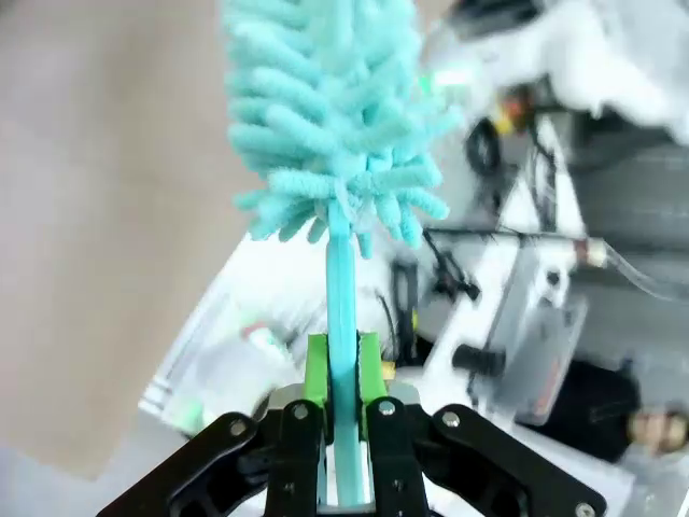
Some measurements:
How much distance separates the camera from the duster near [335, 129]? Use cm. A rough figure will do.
11 cm.

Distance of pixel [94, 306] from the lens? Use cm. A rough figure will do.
35 cm.

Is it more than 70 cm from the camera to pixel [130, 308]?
No.

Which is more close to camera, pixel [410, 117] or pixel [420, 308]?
Pixel [410, 117].

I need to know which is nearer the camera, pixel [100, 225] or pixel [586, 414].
Pixel [100, 225].

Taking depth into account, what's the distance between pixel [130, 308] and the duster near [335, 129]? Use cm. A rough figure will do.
36 cm.

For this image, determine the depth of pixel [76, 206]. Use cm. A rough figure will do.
32 cm.

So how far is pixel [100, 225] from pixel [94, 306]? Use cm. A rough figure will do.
8 cm.

